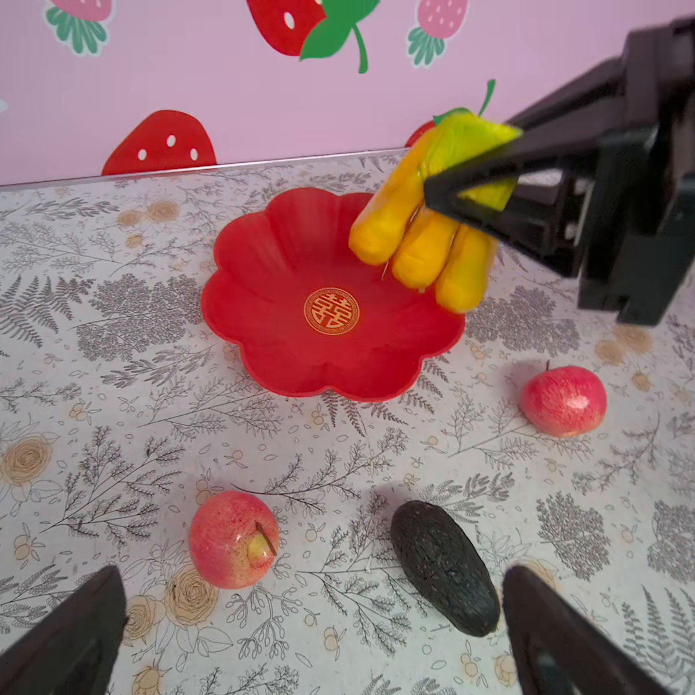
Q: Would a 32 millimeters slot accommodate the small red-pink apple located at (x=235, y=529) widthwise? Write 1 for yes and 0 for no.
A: 0
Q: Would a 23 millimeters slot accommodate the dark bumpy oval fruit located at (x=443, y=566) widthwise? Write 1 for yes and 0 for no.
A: 0
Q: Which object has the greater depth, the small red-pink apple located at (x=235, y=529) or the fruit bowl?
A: the fruit bowl
